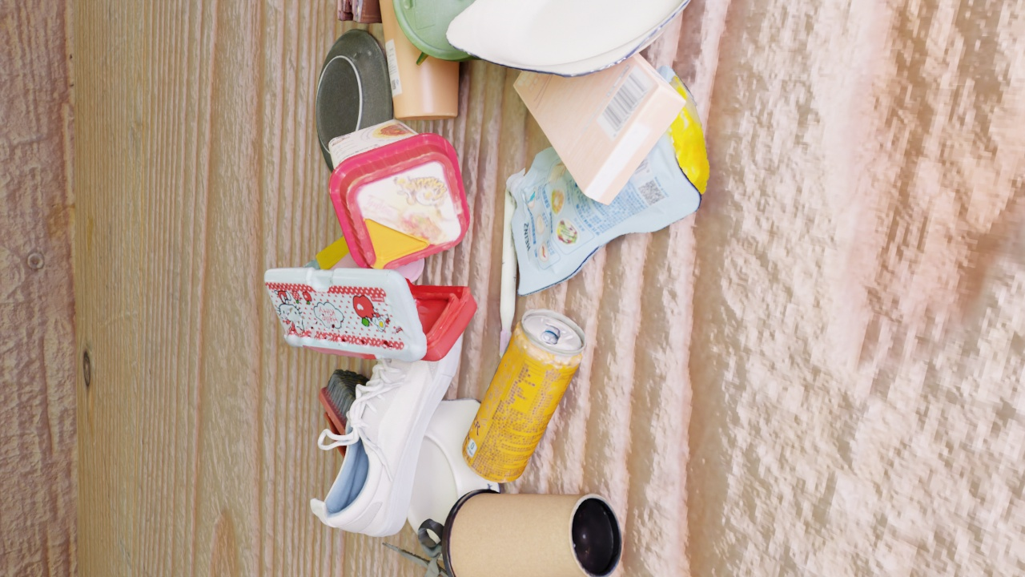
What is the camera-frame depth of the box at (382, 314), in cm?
65.6
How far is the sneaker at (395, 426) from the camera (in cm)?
69.4
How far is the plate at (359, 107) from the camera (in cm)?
85.0
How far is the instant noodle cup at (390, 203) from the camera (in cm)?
68.7
